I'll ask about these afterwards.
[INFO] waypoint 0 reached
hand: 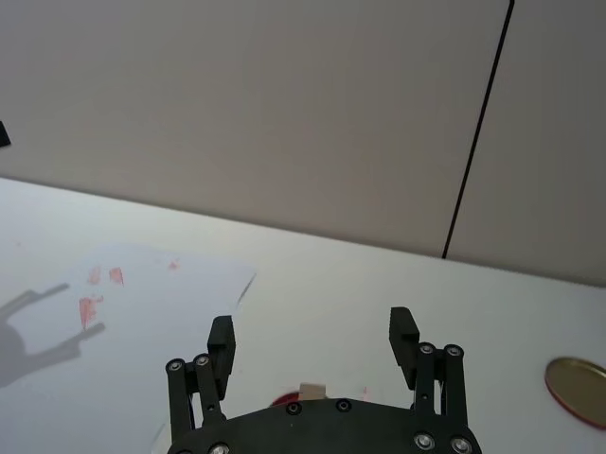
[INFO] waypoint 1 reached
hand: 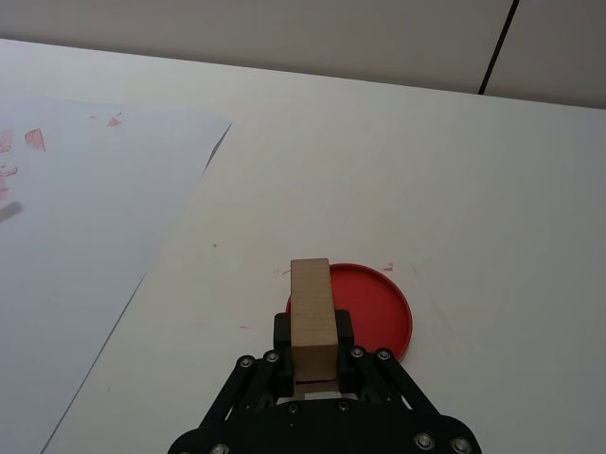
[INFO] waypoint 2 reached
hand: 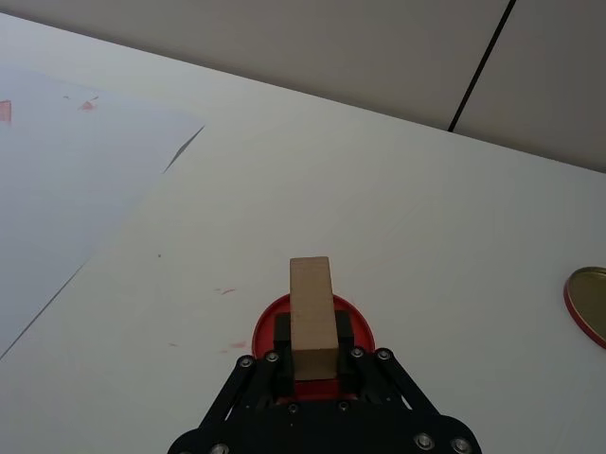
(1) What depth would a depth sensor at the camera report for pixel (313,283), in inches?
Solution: around 6.6 in
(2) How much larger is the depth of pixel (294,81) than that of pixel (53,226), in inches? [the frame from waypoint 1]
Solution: around 4.5 in
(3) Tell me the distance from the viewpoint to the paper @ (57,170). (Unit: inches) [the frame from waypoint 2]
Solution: around 10.3 in
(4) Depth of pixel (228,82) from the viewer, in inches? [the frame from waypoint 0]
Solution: around 16.7 in
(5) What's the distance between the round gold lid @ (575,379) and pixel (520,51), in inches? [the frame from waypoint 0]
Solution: around 11.5 in
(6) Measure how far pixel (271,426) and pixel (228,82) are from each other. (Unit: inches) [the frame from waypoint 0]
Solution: around 15.6 in
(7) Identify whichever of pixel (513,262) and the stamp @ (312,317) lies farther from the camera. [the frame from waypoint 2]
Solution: pixel (513,262)
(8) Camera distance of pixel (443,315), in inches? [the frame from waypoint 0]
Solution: around 15.1 in
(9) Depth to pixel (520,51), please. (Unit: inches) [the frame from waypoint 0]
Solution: around 13.1 in
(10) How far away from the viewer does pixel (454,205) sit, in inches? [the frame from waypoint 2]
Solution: around 11.5 in
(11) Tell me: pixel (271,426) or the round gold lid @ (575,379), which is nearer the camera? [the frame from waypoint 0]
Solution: pixel (271,426)
